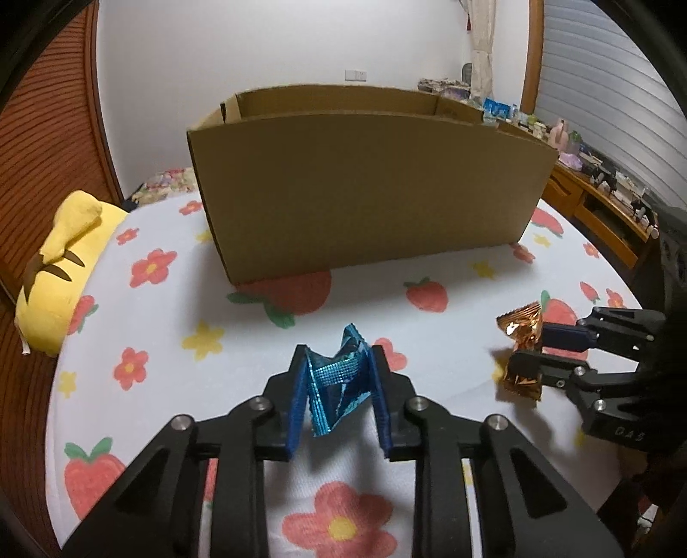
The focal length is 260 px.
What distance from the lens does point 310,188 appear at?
0.149 metres

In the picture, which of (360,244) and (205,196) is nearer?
(205,196)

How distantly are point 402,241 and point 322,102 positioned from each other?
23.9cm

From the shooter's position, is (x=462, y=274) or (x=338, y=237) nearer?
(x=338, y=237)

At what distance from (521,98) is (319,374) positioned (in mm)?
2137

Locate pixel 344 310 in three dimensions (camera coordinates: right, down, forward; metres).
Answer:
(0.002, 0.018, 0.181)

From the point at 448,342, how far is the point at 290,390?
0.393ft

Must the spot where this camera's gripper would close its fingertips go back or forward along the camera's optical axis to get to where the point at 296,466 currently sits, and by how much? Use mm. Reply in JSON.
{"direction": "back", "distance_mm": 21}

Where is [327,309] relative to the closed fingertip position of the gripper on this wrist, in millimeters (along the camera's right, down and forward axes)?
(-10, -18, 51)

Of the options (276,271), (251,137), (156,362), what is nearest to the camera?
(251,137)

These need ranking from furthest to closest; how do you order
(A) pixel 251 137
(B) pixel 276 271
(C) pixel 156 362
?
(B) pixel 276 271, (C) pixel 156 362, (A) pixel 251 137

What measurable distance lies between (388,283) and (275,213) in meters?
0.099

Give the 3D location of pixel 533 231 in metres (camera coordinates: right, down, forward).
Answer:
(0.253, -0.070, 0.275)

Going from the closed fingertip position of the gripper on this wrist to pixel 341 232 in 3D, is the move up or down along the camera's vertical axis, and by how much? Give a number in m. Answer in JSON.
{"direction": "up", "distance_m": 0.071}

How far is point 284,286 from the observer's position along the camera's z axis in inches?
7.66

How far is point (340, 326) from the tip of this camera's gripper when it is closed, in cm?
4.2

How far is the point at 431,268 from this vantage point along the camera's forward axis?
21.5 centimetres

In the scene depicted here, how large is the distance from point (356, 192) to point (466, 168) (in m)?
0.084

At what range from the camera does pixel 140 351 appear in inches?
5.72

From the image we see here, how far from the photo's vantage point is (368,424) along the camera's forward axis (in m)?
0.128

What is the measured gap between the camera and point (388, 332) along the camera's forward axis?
170 millimetres

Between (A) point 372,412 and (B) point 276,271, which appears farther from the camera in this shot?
(B) point 276,271

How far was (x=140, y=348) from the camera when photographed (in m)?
0.147

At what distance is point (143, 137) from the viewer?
1290 mm

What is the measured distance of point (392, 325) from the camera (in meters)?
0.174

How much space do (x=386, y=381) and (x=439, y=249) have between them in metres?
0.165

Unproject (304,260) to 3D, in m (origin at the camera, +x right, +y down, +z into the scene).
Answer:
(-0.027, -0.018, 0.193)
